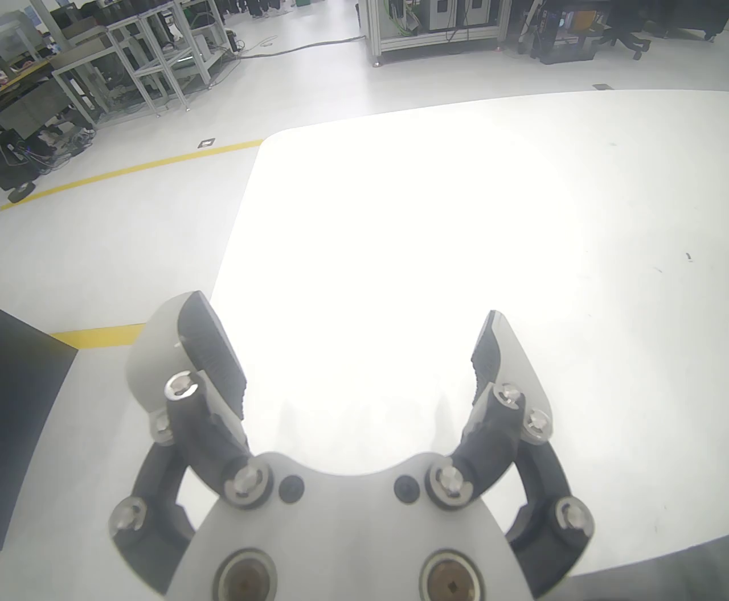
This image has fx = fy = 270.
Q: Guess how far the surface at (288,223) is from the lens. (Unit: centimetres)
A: roughly 35.7 cm
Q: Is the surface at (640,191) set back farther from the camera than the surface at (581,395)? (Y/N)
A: Y
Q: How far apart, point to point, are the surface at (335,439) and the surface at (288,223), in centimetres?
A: roughly 26.7 cm
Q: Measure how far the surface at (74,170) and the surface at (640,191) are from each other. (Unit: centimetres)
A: roughly 423.3 cm
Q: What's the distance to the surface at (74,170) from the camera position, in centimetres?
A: roughly 263.6 cm
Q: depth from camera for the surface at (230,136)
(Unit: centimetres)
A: roughly 231.5 cm
